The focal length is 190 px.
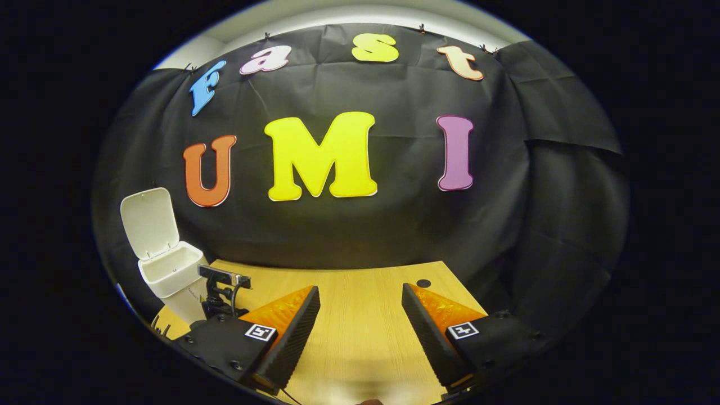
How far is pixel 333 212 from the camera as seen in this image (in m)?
0.586

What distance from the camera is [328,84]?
0.464 meters

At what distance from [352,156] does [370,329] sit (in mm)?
588

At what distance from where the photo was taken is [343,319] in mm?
428

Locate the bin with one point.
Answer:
(171, 270)

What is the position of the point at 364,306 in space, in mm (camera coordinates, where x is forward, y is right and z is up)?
(483, 6, -354)

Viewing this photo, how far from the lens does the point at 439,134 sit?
52.2 centimetres

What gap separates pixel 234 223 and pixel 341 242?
0.443m

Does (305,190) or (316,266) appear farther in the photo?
(316,266)

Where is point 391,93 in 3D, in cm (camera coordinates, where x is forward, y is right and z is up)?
(48.4, 9.8, 44.0)

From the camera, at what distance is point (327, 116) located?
497 mm

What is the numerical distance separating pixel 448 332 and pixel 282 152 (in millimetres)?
614

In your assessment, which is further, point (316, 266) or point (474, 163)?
point (316, 266)

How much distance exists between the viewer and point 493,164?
0.549 metres

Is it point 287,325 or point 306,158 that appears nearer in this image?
point 287,325

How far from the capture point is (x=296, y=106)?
47.7cm

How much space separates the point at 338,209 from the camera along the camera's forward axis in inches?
22.99

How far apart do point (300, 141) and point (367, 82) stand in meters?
0.329
